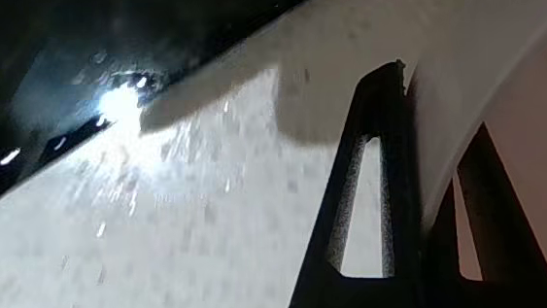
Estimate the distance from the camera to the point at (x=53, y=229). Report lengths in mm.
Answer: ~211mm
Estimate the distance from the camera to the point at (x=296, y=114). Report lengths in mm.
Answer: ~199mm
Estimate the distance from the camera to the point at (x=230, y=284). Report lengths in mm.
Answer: ~214mm
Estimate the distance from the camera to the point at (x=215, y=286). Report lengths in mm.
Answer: ~214mm
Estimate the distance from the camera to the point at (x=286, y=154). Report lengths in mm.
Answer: ~195mm
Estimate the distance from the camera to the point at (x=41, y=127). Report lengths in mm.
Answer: ~211mm
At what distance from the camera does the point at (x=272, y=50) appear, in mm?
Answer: ~200mm
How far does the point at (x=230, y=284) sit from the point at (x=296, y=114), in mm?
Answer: ~61mm
